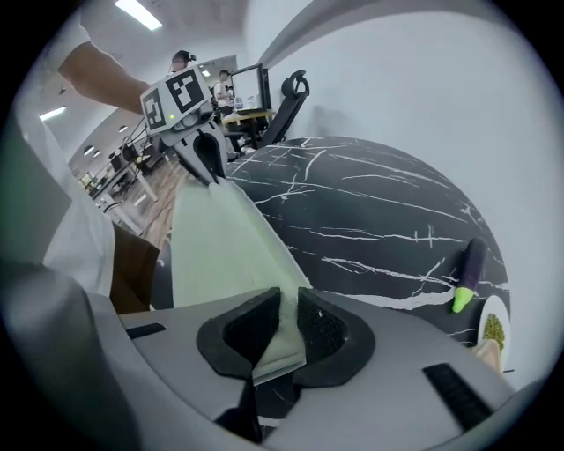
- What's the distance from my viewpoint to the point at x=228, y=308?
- Around 0.067 meters
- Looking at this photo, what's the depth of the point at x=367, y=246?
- Around 0.160 meters
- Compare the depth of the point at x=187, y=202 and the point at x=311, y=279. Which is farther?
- The point at x=187, y=202
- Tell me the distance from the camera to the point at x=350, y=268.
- Around 0.145 meters
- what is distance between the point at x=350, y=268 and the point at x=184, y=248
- Around 0.219 meters
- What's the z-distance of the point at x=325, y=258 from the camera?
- Around 0.156 meters
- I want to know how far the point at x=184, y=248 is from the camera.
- Around 0.157 meters
